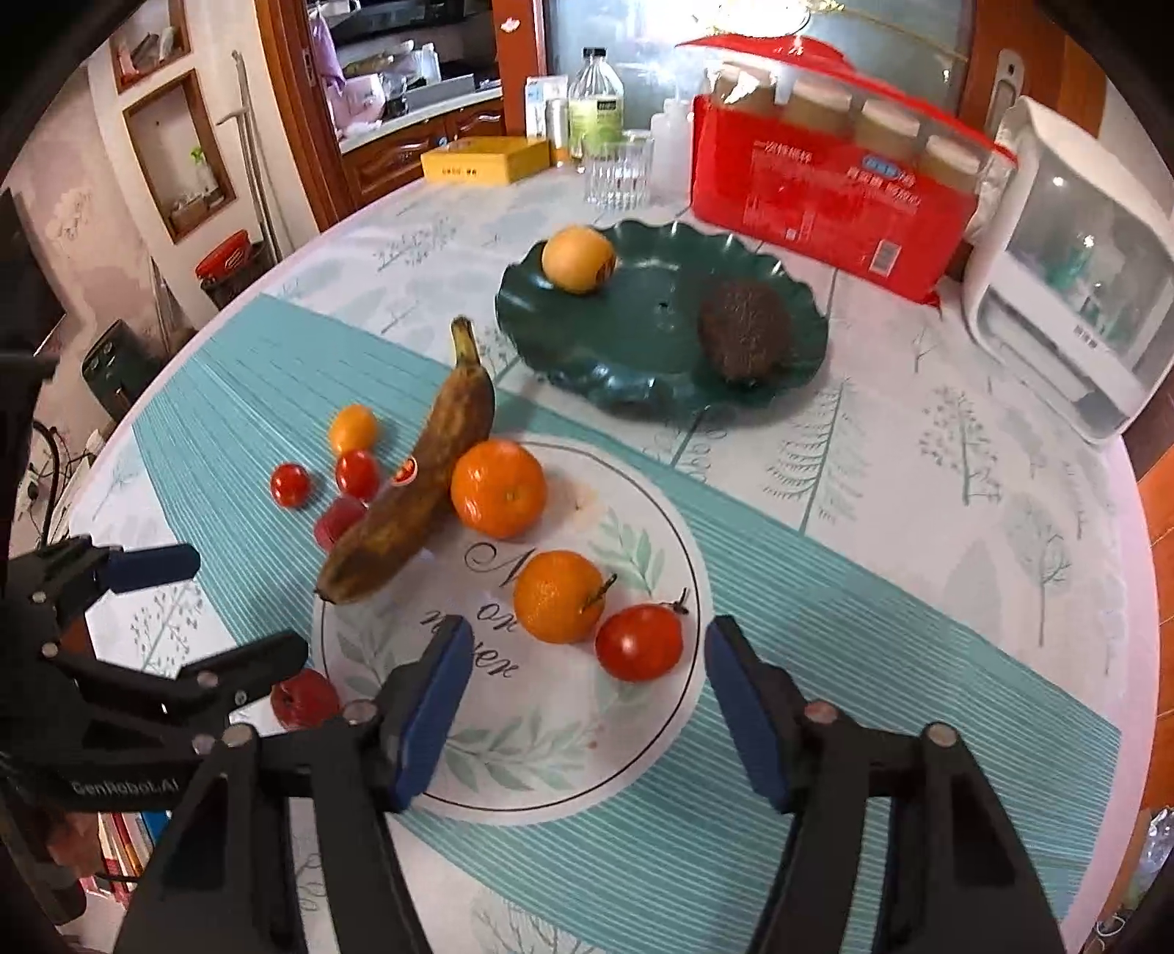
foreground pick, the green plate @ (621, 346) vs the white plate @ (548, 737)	The white plate.
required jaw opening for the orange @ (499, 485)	4.6 cm.
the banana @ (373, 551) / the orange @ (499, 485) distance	6.6 cm.
